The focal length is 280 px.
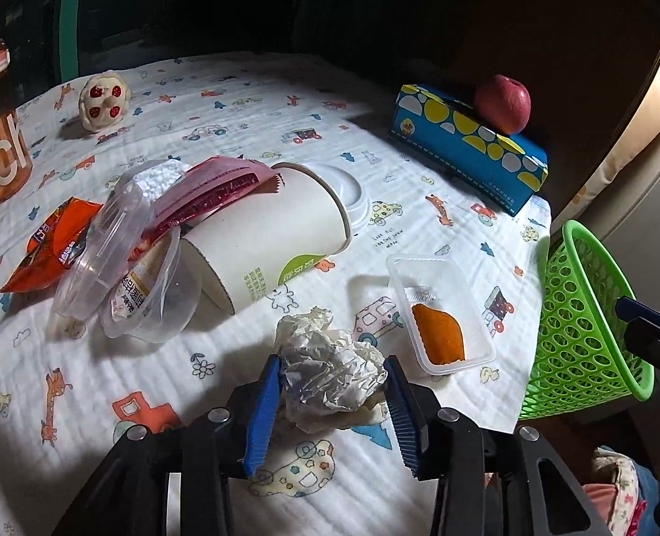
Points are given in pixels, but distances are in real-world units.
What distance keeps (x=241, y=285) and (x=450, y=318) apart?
0.127 meters

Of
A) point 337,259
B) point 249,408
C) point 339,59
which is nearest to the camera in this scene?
point 249,408

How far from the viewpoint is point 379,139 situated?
360mm

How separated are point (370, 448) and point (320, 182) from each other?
15.3 cm

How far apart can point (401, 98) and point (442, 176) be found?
0.121 m

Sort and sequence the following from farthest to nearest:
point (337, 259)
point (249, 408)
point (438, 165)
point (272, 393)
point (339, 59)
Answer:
point (339, 59)
point (438, 165)
point (337, 259)
point (272, 393)
point (249, 408)

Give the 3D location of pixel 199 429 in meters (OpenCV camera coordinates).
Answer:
(-0.038, 0.045, 0.065)

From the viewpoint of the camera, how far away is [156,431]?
11.0 centimetres

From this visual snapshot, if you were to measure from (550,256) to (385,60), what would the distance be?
0.592 metres

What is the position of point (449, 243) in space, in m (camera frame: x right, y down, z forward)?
(0.113, -0.025, 0.252)

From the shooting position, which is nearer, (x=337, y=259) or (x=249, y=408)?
(x=249, y=408)

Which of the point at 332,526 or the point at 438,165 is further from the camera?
the point at 438,165

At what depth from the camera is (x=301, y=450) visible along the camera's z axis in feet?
0.406

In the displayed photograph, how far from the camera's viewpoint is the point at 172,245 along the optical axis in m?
0.123

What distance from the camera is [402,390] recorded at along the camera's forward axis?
0.298 ft

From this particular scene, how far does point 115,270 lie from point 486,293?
26.9 centimetres

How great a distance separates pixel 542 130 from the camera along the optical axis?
13.17 inches

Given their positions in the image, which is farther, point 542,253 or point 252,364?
point 542,253

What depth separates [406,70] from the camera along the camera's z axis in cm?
54.6

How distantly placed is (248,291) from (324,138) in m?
0.257

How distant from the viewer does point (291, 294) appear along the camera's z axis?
0.599 ft

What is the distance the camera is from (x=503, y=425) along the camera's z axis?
0.482 ft

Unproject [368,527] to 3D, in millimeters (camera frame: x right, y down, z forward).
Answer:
(20, 132, 99)
